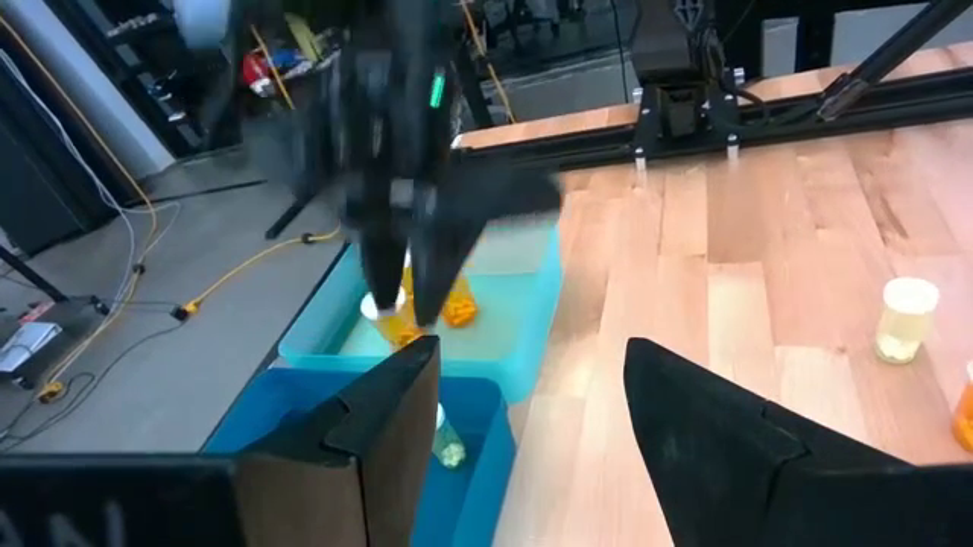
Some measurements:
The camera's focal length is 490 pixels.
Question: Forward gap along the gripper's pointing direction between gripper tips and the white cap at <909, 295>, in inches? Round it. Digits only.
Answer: 8

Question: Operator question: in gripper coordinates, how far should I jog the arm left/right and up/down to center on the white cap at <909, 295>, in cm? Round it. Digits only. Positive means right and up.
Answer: 26, -6

